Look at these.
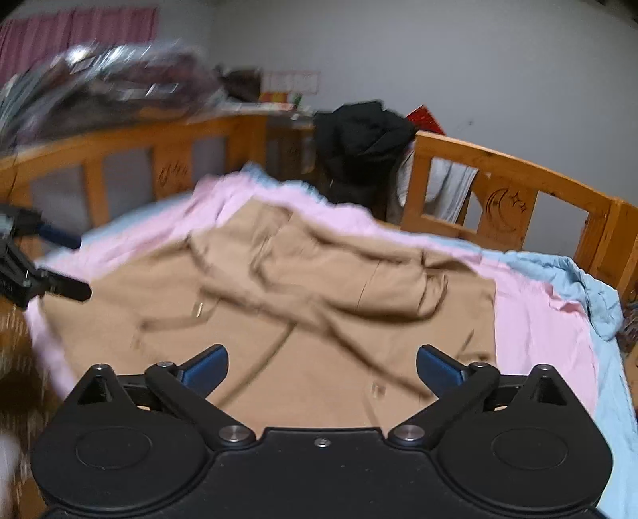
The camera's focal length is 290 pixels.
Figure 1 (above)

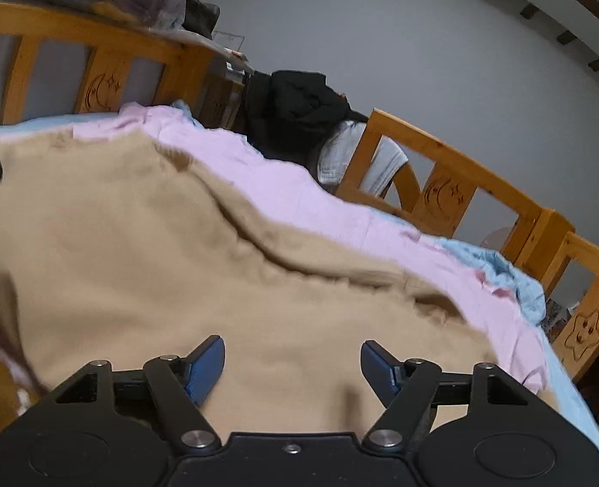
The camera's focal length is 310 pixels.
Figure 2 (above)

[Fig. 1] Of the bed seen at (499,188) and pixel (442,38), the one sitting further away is pixel (442,38).
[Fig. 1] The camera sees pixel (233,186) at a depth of 723 mm.
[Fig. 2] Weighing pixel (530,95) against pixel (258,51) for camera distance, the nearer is pixel (530,95).
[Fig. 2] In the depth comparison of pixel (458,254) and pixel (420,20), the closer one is pixel (458,254).
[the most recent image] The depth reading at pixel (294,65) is 2189 mm.
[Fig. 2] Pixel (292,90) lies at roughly 985 mm from the camera.
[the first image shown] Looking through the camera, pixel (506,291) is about 448 mm away.
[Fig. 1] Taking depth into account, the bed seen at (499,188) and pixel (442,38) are 1874 mm apart.
